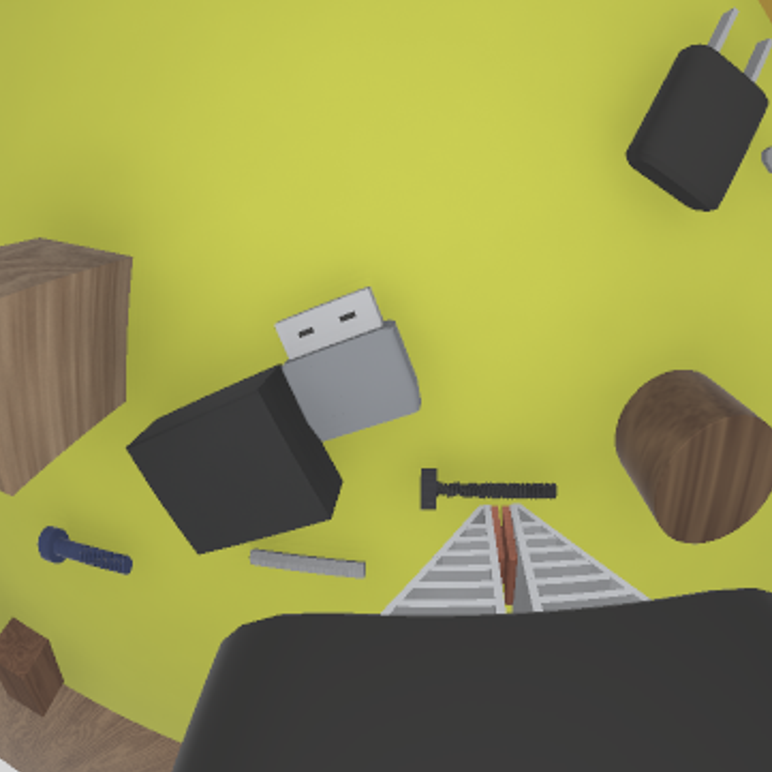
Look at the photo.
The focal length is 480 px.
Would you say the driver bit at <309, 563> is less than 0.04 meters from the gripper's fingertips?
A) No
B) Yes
A

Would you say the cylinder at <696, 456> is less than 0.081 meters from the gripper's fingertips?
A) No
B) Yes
B

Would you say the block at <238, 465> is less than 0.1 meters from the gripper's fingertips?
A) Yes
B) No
A

